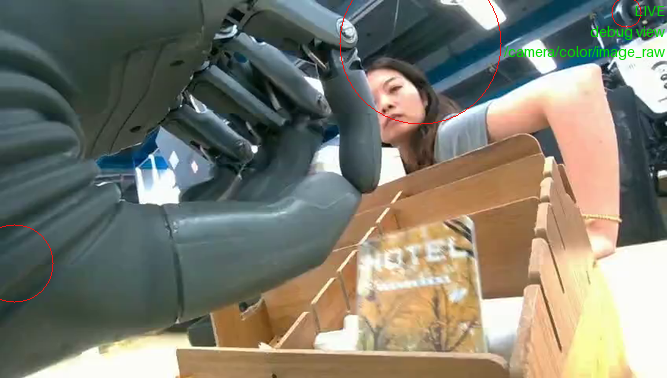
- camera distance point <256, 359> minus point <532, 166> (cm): -5.0
